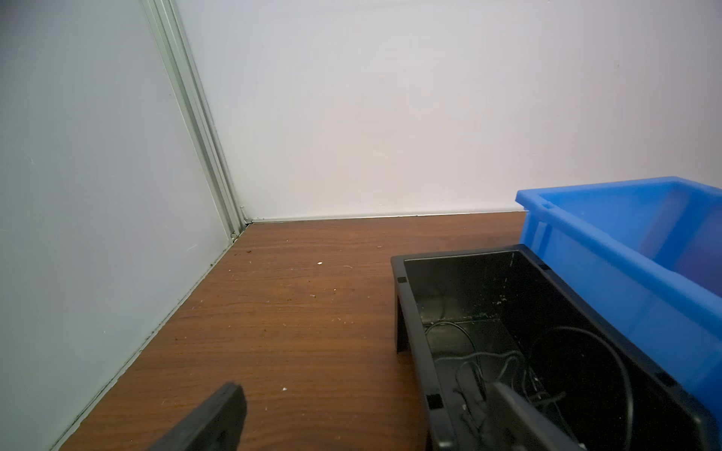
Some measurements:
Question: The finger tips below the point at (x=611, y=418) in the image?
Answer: No.

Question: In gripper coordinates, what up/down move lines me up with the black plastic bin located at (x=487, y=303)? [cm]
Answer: Down: 7 cm.

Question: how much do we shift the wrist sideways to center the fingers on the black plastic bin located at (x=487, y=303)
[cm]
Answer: Right: 12 cm.

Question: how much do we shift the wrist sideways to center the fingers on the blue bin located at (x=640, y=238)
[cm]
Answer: Right: 29 cm.

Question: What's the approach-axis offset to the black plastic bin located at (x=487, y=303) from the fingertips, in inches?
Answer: Approximately 5 in.

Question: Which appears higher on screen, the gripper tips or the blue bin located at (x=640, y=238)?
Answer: The blue bin located at (x=640, y=238).

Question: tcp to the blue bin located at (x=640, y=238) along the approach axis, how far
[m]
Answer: Approximately 0.18 m.

